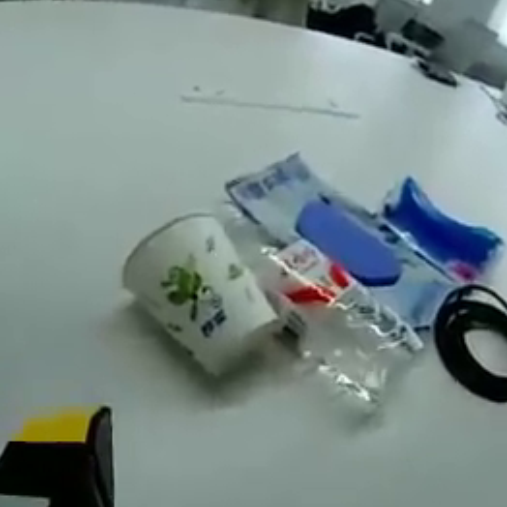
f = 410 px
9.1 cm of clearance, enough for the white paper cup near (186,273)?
Yes

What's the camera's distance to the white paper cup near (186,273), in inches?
8.6

